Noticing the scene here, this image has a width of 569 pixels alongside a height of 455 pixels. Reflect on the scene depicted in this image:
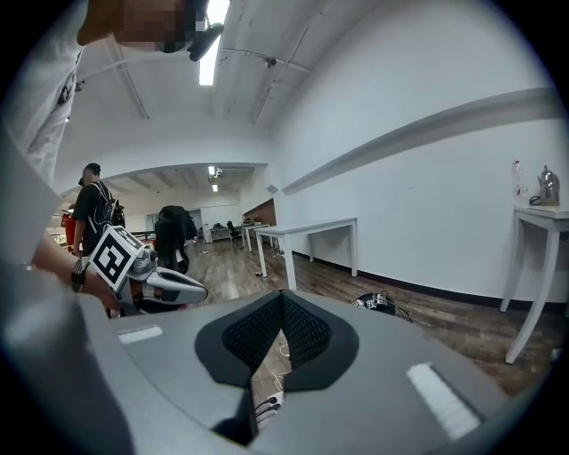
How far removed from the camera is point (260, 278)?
1948mm

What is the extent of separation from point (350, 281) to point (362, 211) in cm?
85.4

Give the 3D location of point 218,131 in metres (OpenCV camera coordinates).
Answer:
(-1.421, -1.963, 2.342)

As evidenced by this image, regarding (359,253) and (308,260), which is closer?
(359,253)

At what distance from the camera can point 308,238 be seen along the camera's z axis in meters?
2.433

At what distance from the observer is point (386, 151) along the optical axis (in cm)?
104.2

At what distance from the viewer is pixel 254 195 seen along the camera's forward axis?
4.745m

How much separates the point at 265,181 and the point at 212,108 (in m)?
2.047

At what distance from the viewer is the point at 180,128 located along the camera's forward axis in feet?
6.510

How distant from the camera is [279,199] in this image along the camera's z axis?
2977 mm

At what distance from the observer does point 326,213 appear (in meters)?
1.967

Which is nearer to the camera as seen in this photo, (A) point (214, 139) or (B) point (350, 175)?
(B) point (350, 175)

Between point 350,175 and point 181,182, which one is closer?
point 350,175

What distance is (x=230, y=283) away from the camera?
72.87 inches

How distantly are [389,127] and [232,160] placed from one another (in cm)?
265.4

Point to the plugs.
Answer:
(274, 406)

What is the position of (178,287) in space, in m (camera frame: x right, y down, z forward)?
(-0.152, 0.091, 0.150)

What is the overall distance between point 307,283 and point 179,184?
6549 mm
